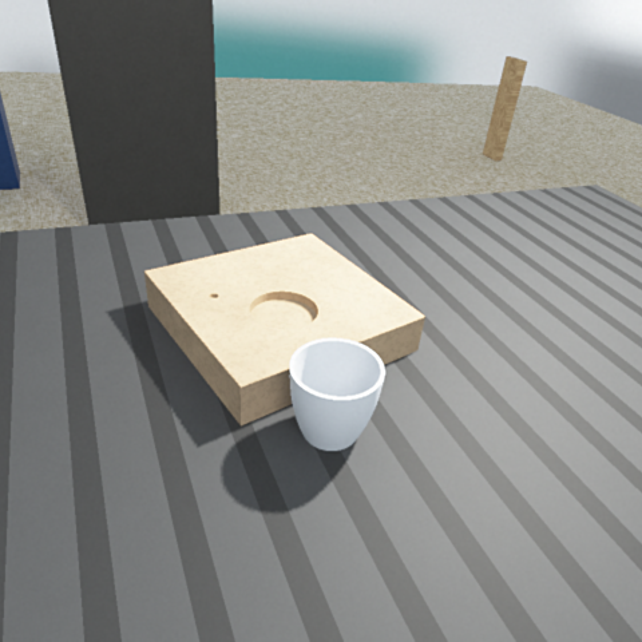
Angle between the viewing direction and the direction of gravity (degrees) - 55°
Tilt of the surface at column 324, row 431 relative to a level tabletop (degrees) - 78°
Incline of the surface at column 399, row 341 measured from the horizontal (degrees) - 90°
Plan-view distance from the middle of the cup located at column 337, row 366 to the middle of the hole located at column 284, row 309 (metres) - 0.10 m
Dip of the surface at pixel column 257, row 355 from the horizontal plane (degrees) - 0°
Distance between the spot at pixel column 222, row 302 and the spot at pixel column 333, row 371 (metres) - 0.11 m
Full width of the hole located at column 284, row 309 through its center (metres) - 0.05 m
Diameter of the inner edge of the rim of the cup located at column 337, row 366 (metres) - 0.05 m
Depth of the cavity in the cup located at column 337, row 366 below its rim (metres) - 0.05 m
